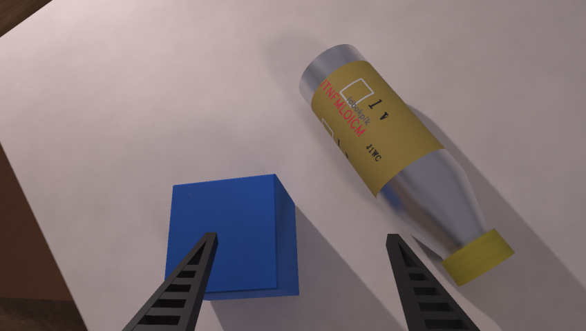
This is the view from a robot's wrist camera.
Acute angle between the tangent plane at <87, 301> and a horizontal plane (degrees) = 0
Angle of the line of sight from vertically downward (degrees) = 25
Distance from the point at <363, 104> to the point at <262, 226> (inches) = 3
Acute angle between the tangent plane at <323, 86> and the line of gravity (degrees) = 54
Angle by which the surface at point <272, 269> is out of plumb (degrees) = 88
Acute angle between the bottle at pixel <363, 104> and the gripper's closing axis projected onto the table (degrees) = 60
